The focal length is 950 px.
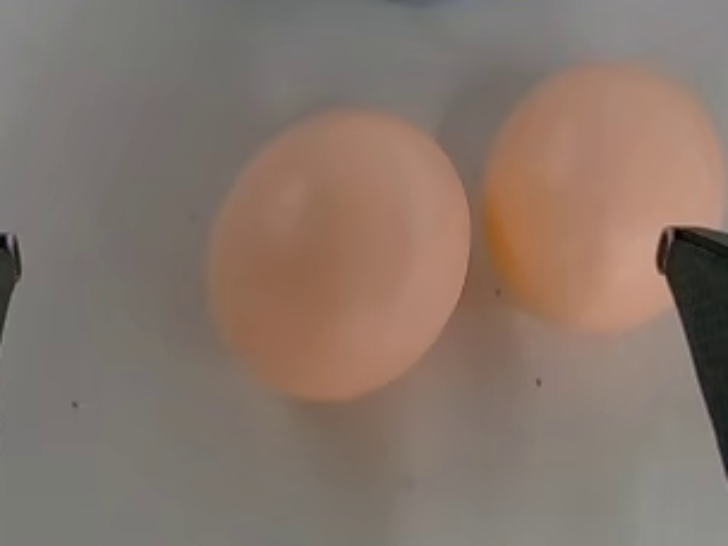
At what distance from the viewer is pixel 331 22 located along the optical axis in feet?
0.680

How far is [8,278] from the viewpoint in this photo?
0.098 meters

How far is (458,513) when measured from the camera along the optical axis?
15.3 cm

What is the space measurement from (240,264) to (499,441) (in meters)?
0.054

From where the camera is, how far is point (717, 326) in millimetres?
96

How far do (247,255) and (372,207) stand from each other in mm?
20

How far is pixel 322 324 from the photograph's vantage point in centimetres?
13.6

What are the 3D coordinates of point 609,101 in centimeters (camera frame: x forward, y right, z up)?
(15.8, 4.1, 2.9)

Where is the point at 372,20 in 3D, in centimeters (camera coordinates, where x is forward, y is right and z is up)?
(20.9, 0.2, 5.7)

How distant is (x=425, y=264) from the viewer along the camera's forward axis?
14.0 cm

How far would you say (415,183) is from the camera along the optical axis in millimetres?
144

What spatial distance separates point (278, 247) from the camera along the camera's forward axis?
0.138m

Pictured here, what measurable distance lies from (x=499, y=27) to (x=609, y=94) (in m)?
0.061

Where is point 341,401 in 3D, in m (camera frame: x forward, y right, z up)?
(0.159, -0.004, -0.021)

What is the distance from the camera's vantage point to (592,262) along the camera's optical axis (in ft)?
0.494
